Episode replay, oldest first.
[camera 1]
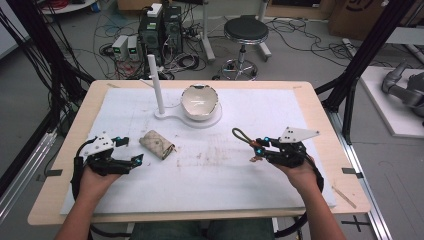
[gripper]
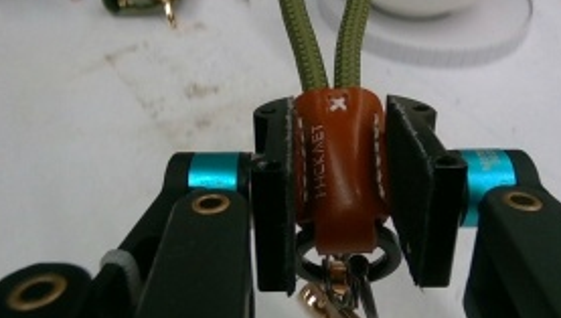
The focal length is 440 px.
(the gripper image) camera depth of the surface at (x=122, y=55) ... 0.308 metres.
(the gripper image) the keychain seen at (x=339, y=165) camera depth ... 0.107 metres.
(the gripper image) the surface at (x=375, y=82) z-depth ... 0.286 metres.
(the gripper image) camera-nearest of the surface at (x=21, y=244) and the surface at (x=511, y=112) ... The surface at (x=21, y=244).
